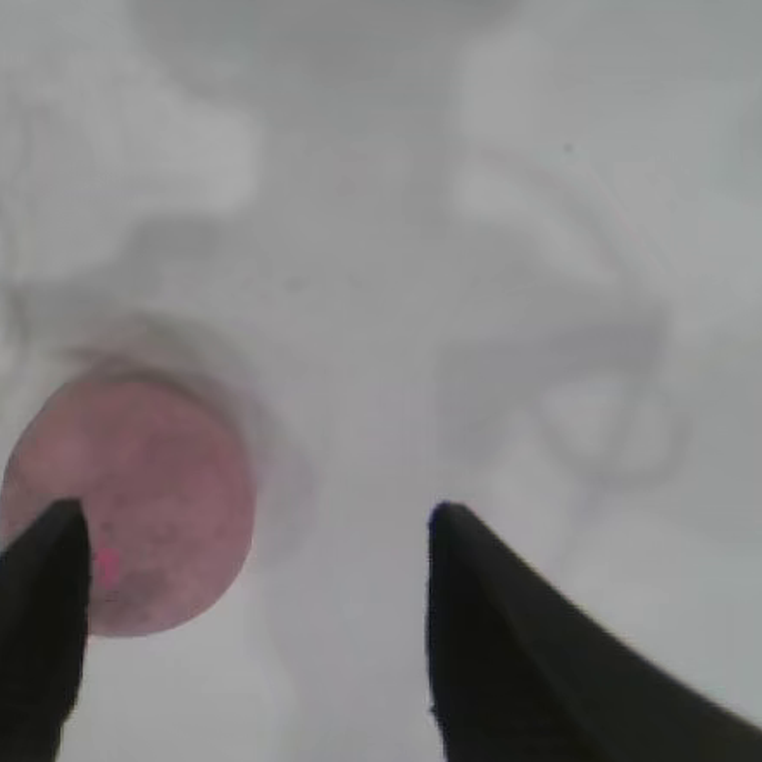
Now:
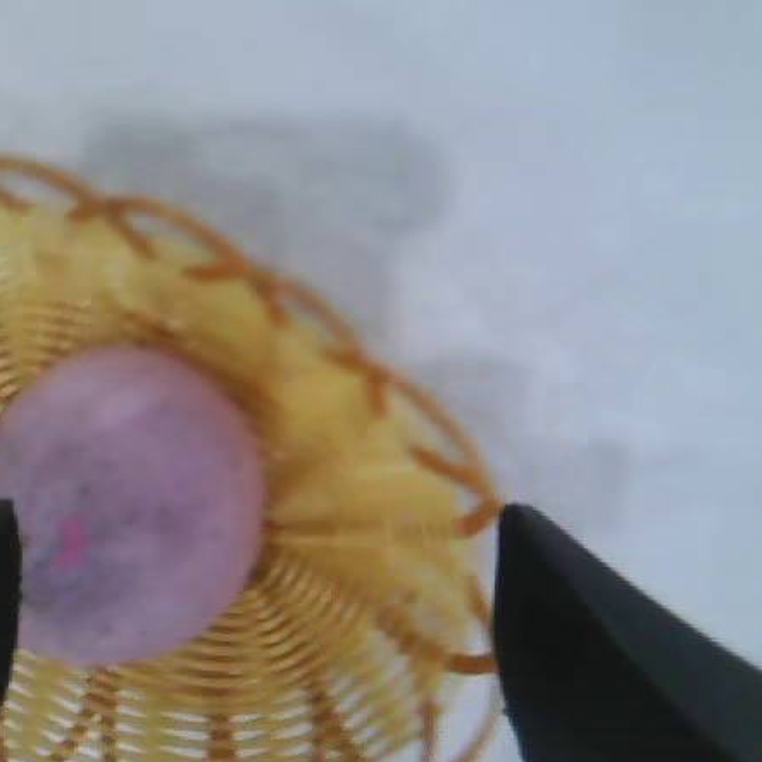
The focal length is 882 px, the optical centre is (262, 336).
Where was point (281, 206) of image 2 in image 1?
out of view
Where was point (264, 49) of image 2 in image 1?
out of view
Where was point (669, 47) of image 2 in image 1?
out of view
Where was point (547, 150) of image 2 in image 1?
out of view
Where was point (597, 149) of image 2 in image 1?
out of view
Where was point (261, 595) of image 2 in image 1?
out of view
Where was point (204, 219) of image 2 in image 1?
out of view
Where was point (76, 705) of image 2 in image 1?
out of view
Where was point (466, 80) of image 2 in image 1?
out of view
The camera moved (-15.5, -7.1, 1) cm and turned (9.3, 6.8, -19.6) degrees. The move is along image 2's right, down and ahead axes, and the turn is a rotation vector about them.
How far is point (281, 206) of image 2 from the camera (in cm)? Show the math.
Same point in image 1: out of view, so can't triangulate
Estimated depth ≈ 19.3 cm
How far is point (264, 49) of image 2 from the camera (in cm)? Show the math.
Same point in image 1: out of view, so can't triangulate
Estimated depth ≈ 18.9 cm
